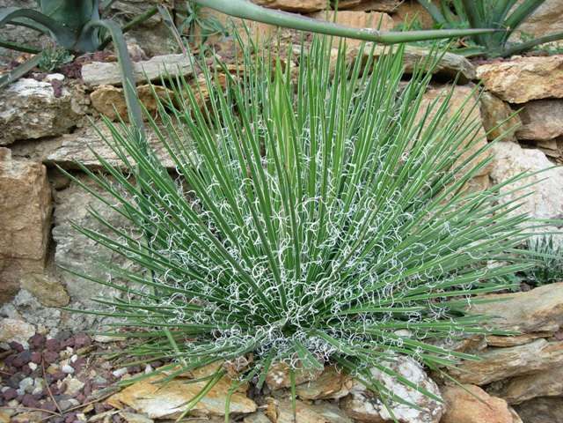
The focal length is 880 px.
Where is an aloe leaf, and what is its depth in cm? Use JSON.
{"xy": [125, 70], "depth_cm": 122.9}
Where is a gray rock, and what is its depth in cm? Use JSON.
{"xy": [84, 248], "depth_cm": 124.2}
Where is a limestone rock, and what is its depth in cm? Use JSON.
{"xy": [179, 399], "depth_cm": 104.6}
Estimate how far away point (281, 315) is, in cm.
105.6
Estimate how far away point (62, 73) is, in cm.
133.9
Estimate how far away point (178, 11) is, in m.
1.669
